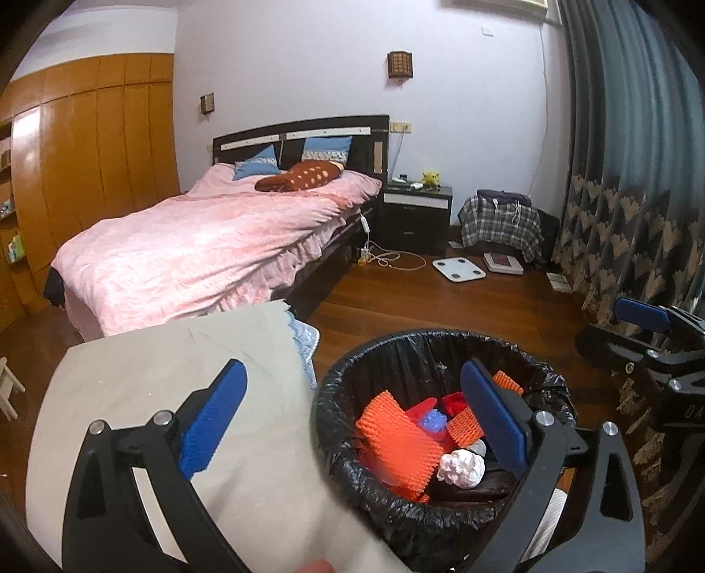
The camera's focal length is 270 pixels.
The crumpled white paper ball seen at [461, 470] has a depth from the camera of 30 centimetres.
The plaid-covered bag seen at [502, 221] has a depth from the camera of 170 centimetres.
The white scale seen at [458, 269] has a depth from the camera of 171 centimetres.
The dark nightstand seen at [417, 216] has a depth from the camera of 182 centimetres.
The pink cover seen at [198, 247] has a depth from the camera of 78 centimetres.
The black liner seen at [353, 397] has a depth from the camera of 37 centimetres.
